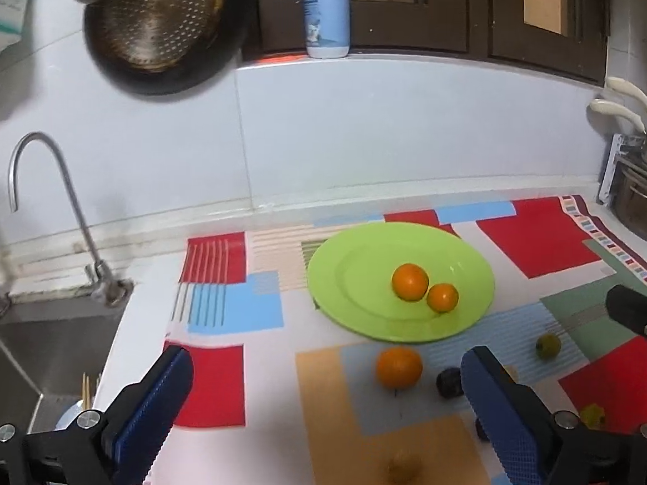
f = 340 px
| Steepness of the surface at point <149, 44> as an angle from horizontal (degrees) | 85 deg |
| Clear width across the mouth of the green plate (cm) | 19.2 cm |
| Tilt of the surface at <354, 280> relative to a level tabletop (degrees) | 5 deg |
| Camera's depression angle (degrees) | 32 deg |
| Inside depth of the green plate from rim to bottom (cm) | 1.5 cm |
